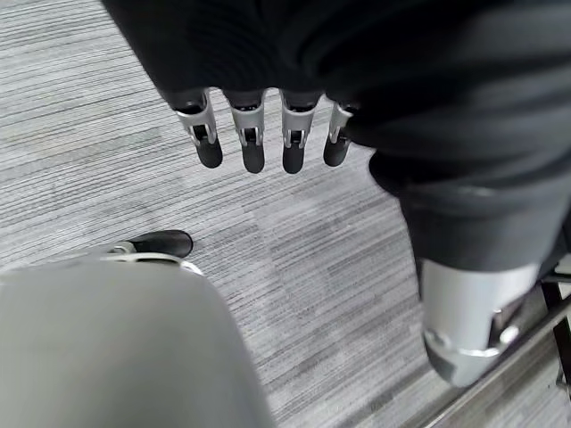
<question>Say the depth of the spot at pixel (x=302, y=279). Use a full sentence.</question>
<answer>The spot at pixel (x=302, y=279) is at a depth of 0.663 meters.</answer>
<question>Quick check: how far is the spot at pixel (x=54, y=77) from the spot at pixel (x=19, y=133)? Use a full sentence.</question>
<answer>Going straight from the spot at pixel (x=54, y=77) to the spot at pixel (x=19, y=133) covers 0.121 meters.</answer>
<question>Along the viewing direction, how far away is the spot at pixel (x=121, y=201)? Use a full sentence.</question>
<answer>The picture puts the spot at pixel (x=121, y=201) at a depth of 0.541 meters.</answer>
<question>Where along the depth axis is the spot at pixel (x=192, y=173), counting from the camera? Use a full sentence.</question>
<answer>The range from the camera to the spot at pixel (x=192, y=173) is 0.582 meters.</answer>
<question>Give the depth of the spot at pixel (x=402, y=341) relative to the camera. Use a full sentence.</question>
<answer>The estimated depth of the spot at pixel (x=402, y=341) from the camera is 0.759 meters.</answer>
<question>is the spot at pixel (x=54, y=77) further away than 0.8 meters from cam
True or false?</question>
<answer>False</answer>
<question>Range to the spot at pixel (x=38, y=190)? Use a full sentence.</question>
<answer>Measured from the camera, the spot at pixel (x=38, y=190) is 0.499 meters away.</answer>
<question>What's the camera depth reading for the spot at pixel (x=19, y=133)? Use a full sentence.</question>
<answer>The camera is separated from the spot at pixel (x=19, y=133) by 0.489 meters.</answer>
